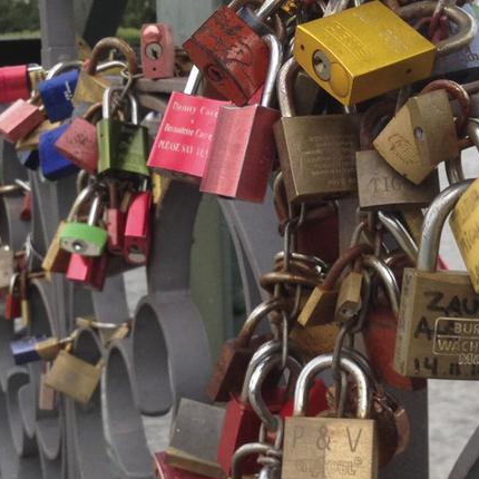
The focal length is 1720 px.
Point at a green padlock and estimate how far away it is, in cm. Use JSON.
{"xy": [121, 142], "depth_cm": 109.1}
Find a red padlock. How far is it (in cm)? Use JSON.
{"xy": [245, 142], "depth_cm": 81.3}
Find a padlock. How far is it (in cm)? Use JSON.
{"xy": [459, 314], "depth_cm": 68.0}
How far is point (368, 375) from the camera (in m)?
0.76
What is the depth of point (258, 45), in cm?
83.2
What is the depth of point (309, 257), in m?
0.83
